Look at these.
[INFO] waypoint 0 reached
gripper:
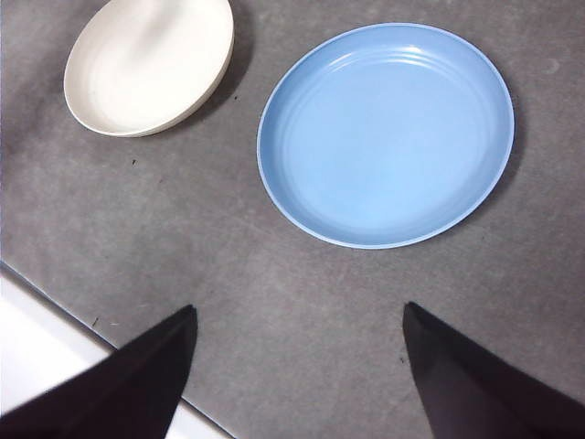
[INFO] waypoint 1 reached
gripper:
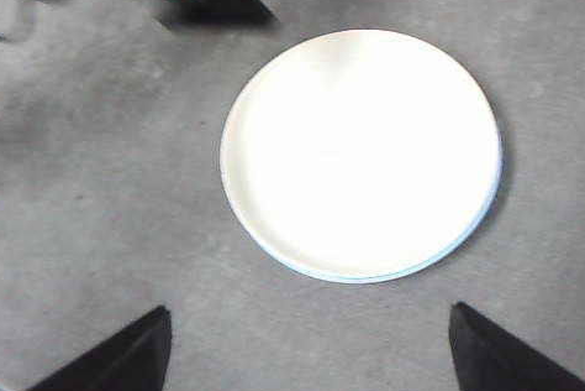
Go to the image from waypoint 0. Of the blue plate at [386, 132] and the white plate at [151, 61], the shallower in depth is the blue plate.
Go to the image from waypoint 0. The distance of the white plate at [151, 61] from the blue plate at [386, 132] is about 26.7 cm.
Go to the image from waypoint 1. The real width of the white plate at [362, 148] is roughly 20.6 cm.
